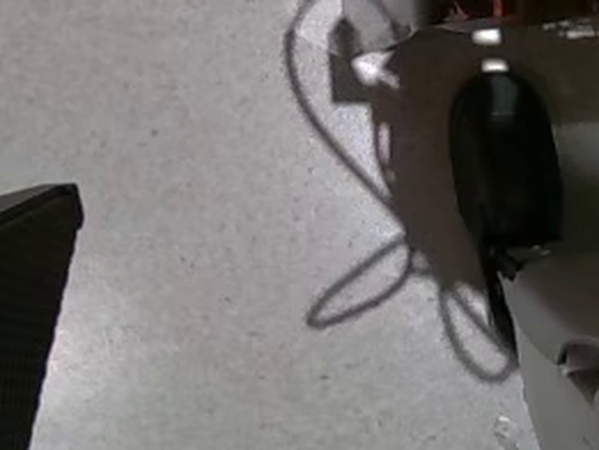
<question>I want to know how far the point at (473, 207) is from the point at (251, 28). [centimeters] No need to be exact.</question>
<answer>Around 19 centimetres.</answer>
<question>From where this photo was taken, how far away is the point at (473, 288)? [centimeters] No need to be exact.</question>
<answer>Around 60 centimetres.</answer>
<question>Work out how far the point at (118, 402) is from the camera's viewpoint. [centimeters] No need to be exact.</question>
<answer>Around 66 centimetres.</answer>
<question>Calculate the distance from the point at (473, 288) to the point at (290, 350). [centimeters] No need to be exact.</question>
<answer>Around 13 centimetres.</answer>
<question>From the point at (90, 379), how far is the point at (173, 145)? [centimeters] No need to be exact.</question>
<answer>Around 18 centimetres.</answer>
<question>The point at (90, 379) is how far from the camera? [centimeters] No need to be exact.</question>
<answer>Around 66 centimetres.</answer>
